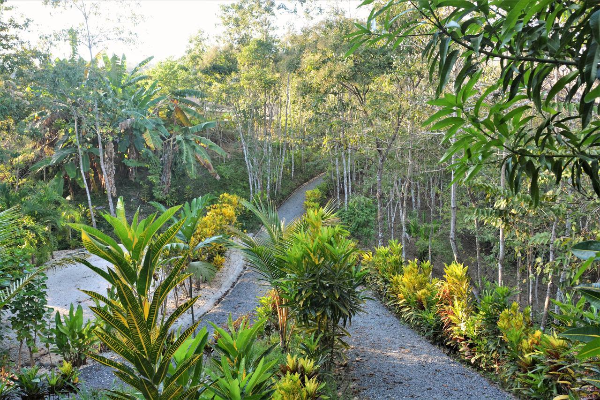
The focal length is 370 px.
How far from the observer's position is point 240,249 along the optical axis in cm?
527

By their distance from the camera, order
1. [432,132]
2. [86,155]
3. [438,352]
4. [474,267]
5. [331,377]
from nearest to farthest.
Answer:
[331,377] < [438,352] < [432,132] < [86,155] < [474,267]

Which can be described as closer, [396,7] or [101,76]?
[396,7]

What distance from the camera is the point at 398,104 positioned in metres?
9.32

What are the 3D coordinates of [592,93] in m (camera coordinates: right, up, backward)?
(0.78, 0.28, -0.99)

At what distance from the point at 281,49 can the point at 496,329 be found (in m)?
15.7

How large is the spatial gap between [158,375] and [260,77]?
14123 mm

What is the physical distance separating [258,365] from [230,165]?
63.9 feet

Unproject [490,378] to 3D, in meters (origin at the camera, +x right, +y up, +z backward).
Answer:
(2.53, -2.37, -4.95)

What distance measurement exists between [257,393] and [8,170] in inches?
524

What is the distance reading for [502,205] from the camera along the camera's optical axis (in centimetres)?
536

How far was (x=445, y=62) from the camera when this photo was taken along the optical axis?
1.25 meters

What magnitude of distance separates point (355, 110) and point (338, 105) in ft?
2.55

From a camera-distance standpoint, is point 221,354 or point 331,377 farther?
point 331,377

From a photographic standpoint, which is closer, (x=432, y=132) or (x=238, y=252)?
(x=432, y=132)

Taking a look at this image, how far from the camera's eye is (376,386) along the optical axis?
15.6 ft

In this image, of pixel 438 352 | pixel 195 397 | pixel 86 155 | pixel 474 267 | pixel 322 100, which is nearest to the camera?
pixel 195 397

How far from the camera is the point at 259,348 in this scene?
5.73 m

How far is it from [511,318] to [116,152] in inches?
644

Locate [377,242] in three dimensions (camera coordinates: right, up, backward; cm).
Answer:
(353, -195, -1705)

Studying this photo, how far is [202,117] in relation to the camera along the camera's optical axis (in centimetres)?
1834

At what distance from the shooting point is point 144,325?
2.19m

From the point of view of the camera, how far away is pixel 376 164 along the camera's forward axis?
43.4 ft
